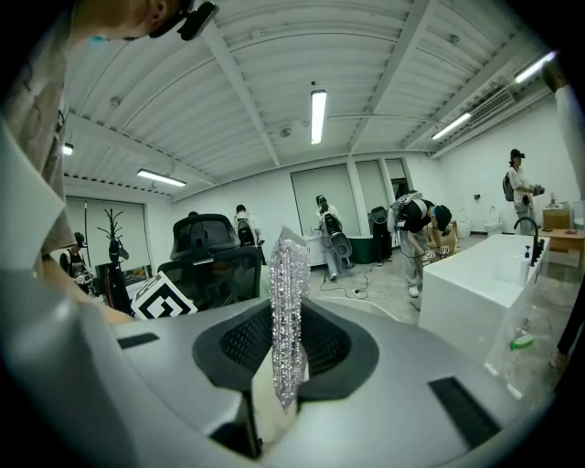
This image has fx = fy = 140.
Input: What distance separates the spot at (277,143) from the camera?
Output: Roughly 2606 millimeters from the viewpoint.
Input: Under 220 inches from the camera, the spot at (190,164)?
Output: yes
